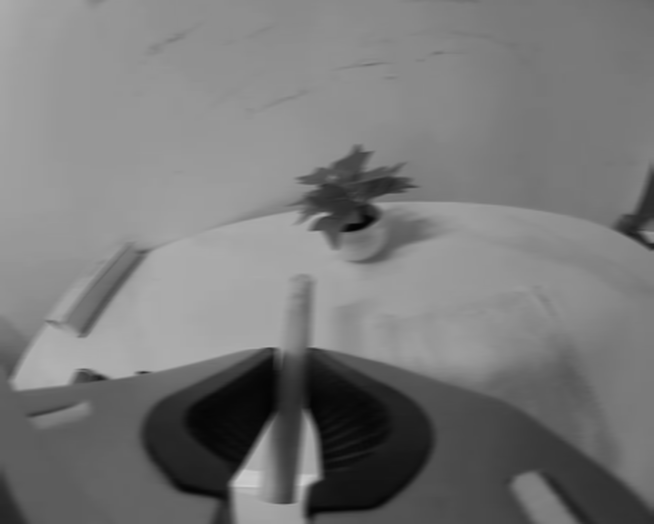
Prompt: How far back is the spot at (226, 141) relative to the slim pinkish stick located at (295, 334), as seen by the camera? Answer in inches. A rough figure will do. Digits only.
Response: 6

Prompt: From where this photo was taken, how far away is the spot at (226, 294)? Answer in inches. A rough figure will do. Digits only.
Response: 9

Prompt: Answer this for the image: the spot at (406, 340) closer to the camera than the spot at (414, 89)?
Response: Yes.

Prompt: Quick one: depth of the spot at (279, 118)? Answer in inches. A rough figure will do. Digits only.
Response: 11

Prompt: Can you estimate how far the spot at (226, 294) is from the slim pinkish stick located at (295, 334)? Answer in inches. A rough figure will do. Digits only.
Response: 6

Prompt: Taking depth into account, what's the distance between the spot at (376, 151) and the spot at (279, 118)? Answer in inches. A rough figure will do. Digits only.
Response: 6

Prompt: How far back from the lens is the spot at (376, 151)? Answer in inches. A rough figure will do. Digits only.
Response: 13

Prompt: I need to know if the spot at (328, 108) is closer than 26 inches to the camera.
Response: Yes.

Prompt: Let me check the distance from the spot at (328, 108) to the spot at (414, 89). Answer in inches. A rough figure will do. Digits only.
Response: 5

